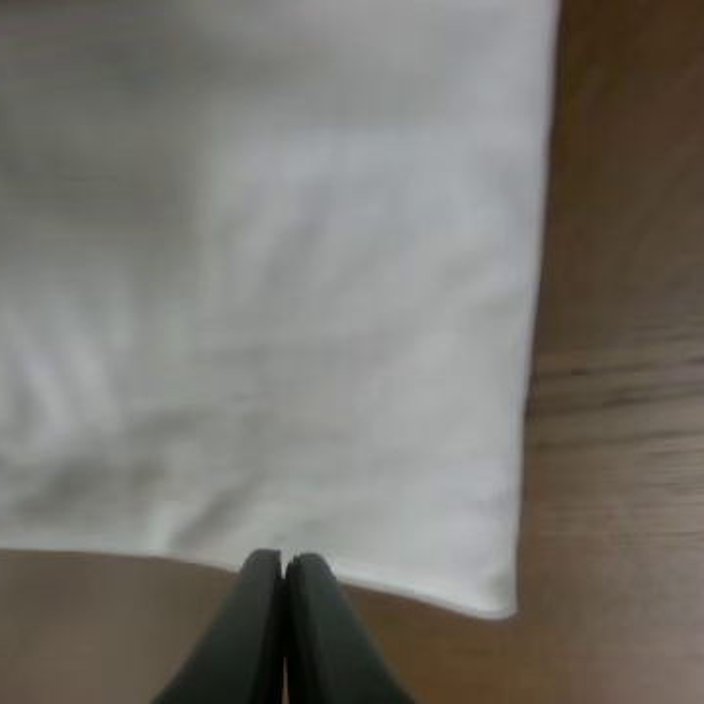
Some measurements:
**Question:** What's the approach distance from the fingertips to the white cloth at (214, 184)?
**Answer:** 10 centimeters more.

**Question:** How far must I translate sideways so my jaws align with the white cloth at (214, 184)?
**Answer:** 2 centimeters to the left.

